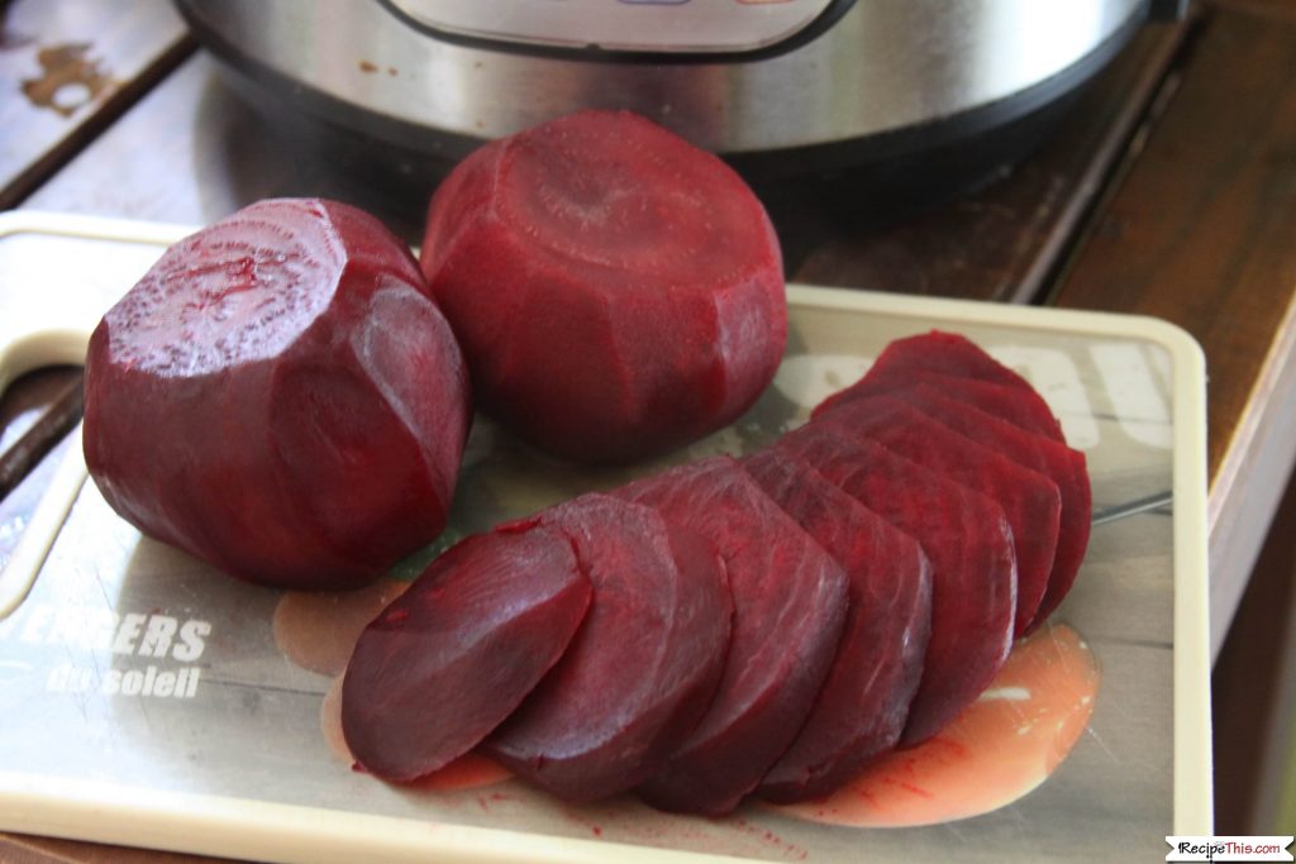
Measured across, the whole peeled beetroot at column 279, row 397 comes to 72 mm.
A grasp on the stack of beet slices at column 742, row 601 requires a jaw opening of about 64 mm.
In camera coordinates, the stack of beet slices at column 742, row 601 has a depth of 403 mm.
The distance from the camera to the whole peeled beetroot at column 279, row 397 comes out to 404 mm.
